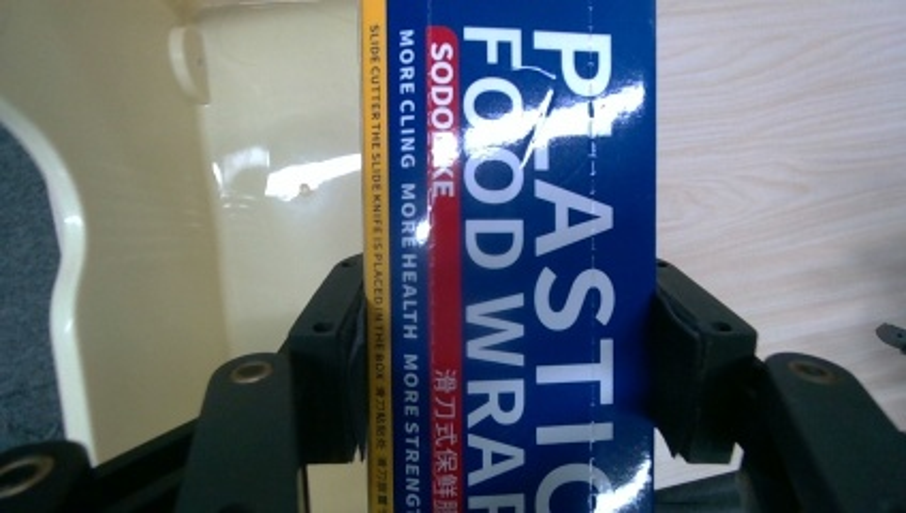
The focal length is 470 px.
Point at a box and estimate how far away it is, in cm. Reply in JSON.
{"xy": [507, 86], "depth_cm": 8.2}
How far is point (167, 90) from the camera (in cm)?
30.3
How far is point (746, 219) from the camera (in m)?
0.404
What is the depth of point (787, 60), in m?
0.402
